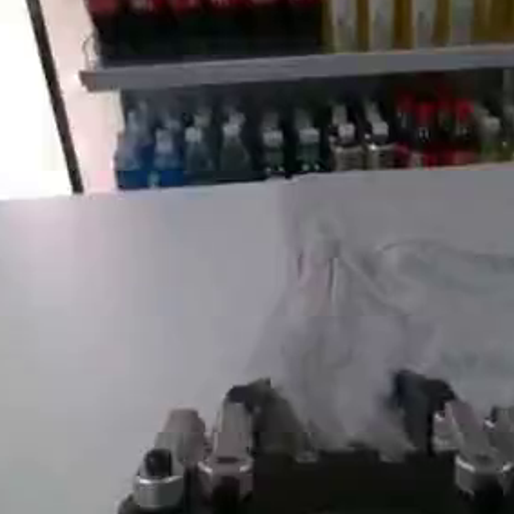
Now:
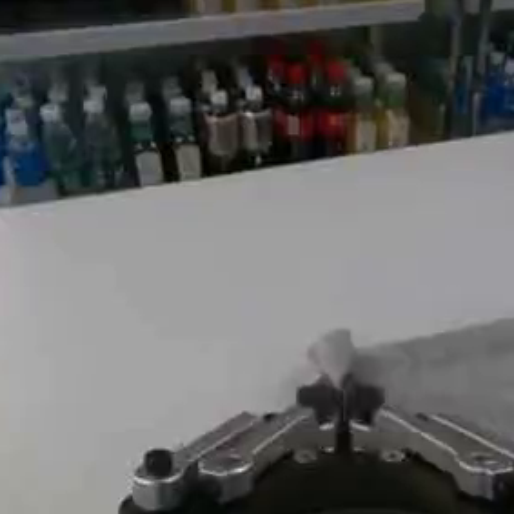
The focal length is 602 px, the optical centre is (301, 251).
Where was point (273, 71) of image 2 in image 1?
[401, 108]
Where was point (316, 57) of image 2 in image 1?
[446, 97]
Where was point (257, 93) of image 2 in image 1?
[383, 128]
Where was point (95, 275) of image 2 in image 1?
[204, 250]
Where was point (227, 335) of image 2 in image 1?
[305, 306]
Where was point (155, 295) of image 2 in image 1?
[250, 270]
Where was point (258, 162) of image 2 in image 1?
hidden
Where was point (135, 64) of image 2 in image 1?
[275, 97]
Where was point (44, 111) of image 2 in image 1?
[188, 133]
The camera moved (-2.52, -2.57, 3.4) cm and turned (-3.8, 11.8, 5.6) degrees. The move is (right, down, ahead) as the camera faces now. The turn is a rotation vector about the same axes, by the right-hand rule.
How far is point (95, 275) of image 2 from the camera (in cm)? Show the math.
Same point in image 1: (204, 250)
Lens distortion: small
Corrected for the turn = (204, 250) rotated by (3.8, -11.8, -5.6) degrees = (69, 225)
Parallax in y = 225 - 275 = -50 px
Pixels from centre = 225 - 251 = -26 px
Depth = (focal length * move down - pixels from centre * move ahead) / parallax = (602 * (-2.57) - (-26) * 3.4) / (-50) = (-1547.14 - (-88.4)) / (-50) = -1458.74 / (-50) = 29.2 cm
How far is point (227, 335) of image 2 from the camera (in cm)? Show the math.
Same point in image 1: (305, 306)
Lens distortion: small
Corrected for the turn = (305, 306) rotated by (3.8, -11.8, -5.6) degrees = (183, 272)
Parallax in y = 272 - 335 = -63 px
Pixels from centre = 272 - 251 = 21 px
Depth = (focal length * move down - pixels from centre * move ahead) / parallax = (602 * (-2.57) - 21 * 3.4) / (-63) = (-1547.14 - 71.4) / (-63) = -1618.54 / (-63) = 25.7 cm
